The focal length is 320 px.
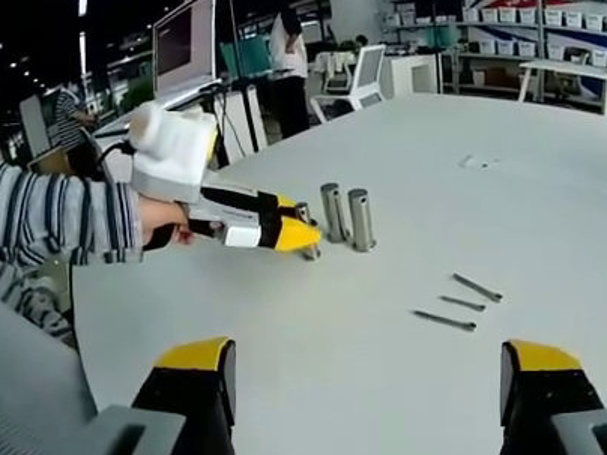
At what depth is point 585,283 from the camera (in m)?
0.203

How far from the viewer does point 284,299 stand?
0.961 ft

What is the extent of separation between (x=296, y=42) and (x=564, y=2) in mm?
4232

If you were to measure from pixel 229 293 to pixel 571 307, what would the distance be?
322mm

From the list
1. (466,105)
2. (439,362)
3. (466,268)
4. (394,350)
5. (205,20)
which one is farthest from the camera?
(466,105)

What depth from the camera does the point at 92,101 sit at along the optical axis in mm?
3765

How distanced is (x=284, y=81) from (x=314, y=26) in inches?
164.65

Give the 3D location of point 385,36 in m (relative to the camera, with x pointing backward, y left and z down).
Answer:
(-5.380, -1.533, -3.818)

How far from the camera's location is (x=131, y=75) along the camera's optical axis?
4.111 metres

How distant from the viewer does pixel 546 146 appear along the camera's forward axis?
1.522 feet

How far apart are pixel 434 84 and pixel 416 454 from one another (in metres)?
4.213

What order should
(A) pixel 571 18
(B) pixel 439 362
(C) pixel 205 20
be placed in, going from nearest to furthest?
1. (B) pixel 439 362
2. (C) pixel 205 20
3. (A) pixel 571 18

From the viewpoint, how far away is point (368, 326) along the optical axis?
24.4 centimetres

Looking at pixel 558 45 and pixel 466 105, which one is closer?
pixel 466 105

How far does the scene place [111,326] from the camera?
0.296m

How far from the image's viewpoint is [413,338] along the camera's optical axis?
0.222m

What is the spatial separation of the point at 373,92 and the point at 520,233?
2.211m

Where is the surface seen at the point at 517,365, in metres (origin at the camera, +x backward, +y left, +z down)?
(-0.077, -0.065, 0.046)

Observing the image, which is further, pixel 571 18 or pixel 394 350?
pixel 571 18

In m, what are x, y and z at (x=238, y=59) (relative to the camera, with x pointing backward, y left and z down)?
(-1.726, 0.432, -1.011)

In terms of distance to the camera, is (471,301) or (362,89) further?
(362,89)

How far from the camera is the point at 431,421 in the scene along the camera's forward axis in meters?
0.162

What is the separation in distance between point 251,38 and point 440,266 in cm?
187.8
